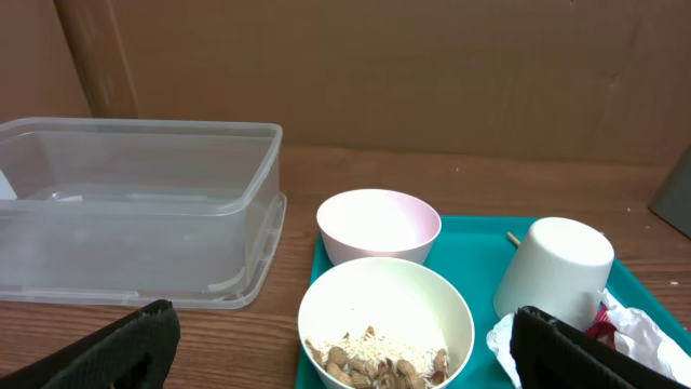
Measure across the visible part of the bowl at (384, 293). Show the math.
Physical size ~ 12.1 cm
Edges: (298, 323), (472, 321)
Size in pixels = sqrt((472 - 298)**2 + (323 - 321)**2) = 174 px
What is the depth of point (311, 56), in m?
0.552
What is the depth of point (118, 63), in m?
0.588
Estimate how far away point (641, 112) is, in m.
0.551
